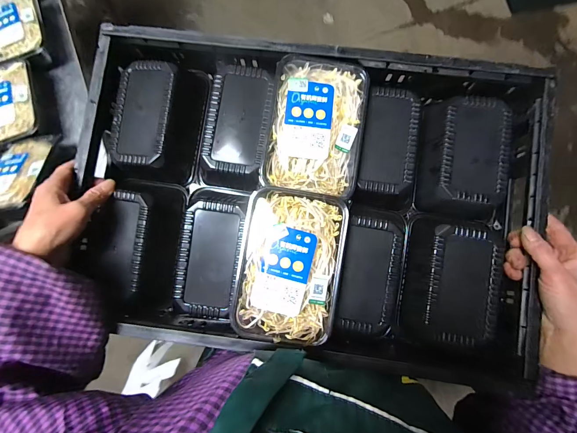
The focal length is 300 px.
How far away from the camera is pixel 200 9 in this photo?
70.06 inches

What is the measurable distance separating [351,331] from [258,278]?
13.8 centimetres

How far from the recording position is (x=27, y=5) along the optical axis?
680mm

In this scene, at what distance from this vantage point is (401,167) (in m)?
0.397

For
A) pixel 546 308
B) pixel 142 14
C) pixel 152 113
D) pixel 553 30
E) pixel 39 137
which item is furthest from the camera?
pixel 553 30

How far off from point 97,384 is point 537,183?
5.152 ft

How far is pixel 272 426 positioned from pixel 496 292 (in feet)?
1.058

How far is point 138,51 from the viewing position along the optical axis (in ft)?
1.419

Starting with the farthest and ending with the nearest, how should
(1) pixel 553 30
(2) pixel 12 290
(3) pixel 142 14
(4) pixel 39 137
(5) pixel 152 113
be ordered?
(1) pixel 553 30 > (3) pixel 142 14 > (4) pixel 39 137 > (5) pixel 152 113 > (2) pixel 12 290

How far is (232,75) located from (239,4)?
5.886ft

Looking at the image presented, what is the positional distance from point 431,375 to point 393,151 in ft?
0.898

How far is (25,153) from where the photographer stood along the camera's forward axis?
585 mm

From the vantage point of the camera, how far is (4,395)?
27.7 cm

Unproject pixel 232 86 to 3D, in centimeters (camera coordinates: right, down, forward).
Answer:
(-7.3, -17.2, 39.6)

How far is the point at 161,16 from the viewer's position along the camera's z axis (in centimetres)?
161.4

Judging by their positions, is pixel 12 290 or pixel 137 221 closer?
pixel 12 290

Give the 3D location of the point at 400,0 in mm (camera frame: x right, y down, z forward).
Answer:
(678, -1308, 1813)

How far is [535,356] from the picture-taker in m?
0.344

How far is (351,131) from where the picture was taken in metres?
0.393

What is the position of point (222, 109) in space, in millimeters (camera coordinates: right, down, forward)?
(-86, -141, 395)

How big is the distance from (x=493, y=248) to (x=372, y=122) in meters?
0.223

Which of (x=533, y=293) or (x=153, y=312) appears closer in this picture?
(x=533, y=293)

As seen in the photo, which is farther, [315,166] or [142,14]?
[142,14]
